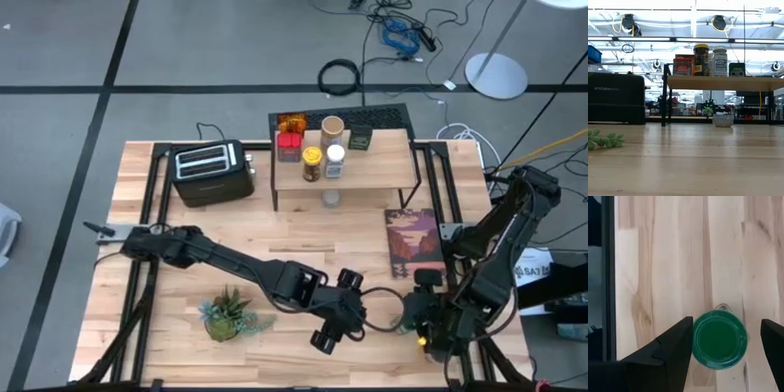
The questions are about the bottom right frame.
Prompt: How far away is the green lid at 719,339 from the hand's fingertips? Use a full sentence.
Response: The gap between the jaw tips and the green lid at 719,339 is about 0.027 metres.

